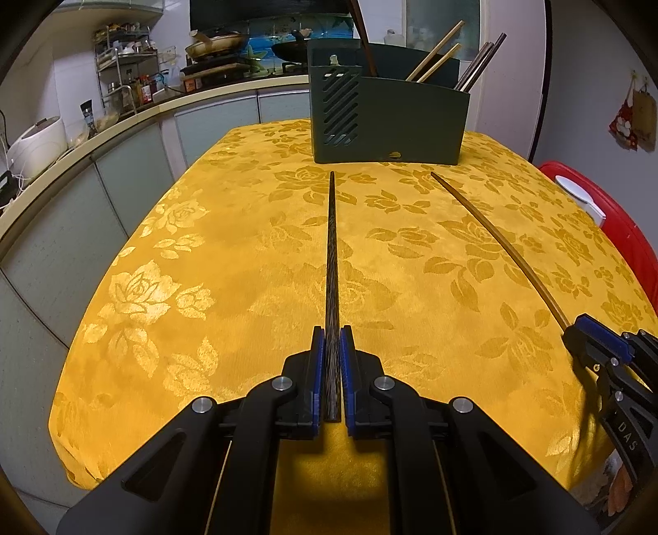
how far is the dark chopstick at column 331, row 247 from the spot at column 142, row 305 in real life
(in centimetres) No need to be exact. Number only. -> 15
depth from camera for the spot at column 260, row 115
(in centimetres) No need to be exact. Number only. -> 83
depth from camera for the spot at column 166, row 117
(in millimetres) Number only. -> 749
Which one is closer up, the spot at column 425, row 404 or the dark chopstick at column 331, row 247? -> spot at column 425, row 404
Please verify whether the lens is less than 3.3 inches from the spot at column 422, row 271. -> no
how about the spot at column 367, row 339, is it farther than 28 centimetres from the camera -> no
